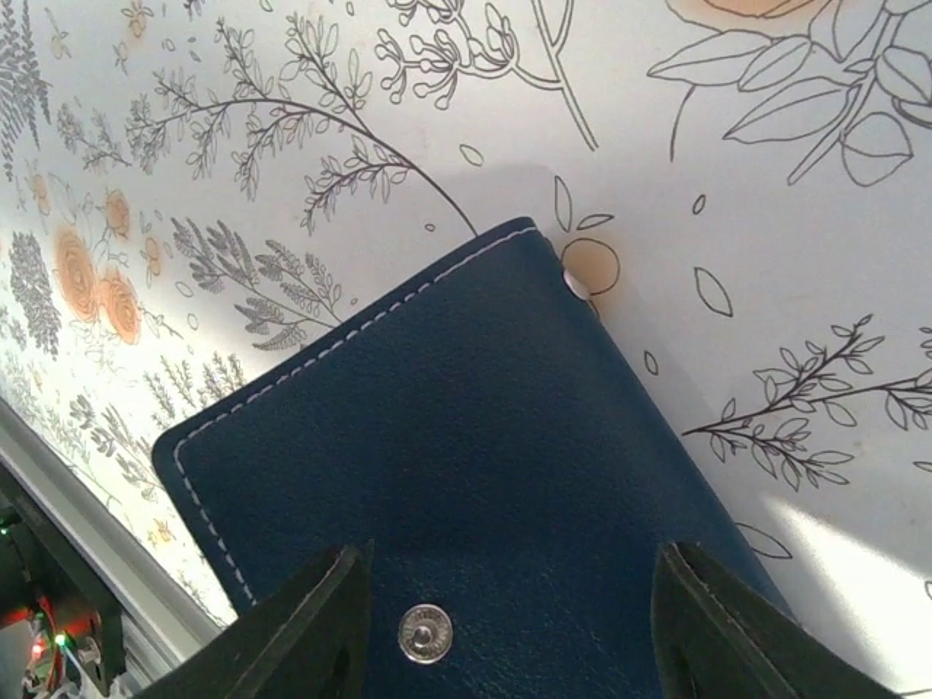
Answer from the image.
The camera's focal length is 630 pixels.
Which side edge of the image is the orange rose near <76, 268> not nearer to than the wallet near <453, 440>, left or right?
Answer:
right
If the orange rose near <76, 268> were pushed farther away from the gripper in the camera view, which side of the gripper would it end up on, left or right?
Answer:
left
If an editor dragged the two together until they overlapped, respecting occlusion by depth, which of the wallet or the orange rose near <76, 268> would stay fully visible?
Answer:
the wallet
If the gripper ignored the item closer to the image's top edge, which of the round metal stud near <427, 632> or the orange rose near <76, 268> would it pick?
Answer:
the round metal stud
